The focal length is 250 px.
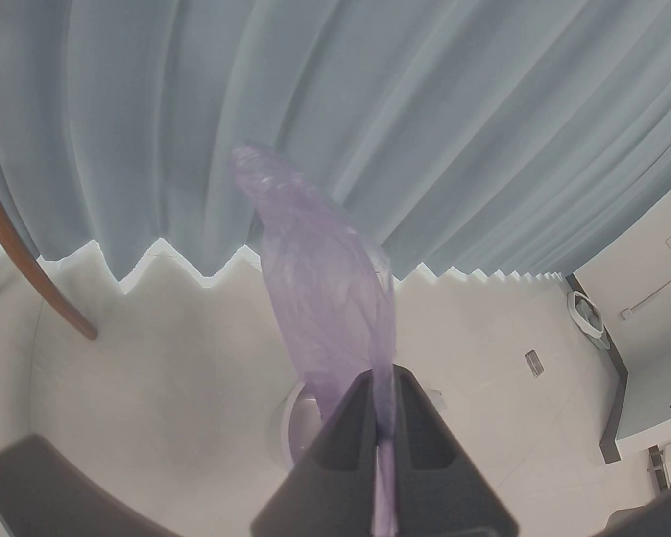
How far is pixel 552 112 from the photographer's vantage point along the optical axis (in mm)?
342

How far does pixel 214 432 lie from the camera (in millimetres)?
429

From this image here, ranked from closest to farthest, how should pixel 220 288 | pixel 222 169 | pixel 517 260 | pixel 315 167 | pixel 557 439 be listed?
pixel 222 169 < pixel 315 167 < pixel 220 288 < pixel 557 439 < pixel 517 260

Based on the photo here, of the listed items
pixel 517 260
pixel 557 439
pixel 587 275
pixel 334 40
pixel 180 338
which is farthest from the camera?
pixel 587 275

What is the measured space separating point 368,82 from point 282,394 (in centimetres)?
59.3

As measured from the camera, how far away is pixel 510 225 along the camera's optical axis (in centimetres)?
73.9

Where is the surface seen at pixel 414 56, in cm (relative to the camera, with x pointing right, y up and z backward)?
(9.0, 26.4, -24.0)

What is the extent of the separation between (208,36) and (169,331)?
52.6 cm

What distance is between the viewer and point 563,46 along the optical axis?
252mm

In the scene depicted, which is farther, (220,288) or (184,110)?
(220,288)

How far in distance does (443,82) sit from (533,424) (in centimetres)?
113.6

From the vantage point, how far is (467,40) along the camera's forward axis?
264 mm

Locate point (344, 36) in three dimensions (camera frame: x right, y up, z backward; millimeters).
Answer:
(0, 309, -260)

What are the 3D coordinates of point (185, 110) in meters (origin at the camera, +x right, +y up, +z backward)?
(-0.229, 0.220, -0.307)

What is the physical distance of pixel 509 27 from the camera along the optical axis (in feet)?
0.718

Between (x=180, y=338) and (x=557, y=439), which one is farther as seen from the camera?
(x=557, y=439)

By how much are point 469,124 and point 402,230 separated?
0.369 m

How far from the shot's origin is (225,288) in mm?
599

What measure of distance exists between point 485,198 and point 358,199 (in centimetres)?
31.4

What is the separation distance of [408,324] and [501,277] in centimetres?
78.1

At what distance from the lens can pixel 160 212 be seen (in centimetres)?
49.6

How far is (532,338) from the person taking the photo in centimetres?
98.7

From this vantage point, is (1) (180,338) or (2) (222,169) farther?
(1) (180,338)
